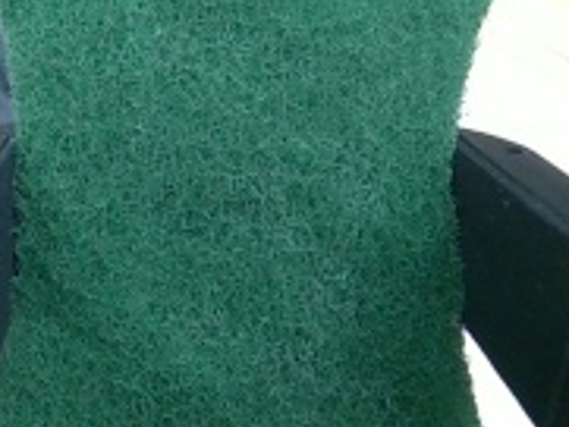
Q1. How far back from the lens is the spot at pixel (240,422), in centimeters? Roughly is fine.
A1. The camera is 8 centimeters from the spot at pixel (240,422).

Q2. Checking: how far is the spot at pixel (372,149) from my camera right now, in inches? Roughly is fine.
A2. About 3 inches from the camera.

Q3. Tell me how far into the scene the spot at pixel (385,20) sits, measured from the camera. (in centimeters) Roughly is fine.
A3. Maybe 8 centimeters.

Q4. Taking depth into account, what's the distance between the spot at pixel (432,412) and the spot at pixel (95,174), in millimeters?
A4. Looks like 50 millimeters.

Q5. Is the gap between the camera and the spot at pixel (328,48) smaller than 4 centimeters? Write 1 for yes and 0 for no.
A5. 0

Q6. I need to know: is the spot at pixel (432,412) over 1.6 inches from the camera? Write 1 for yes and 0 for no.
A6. 1

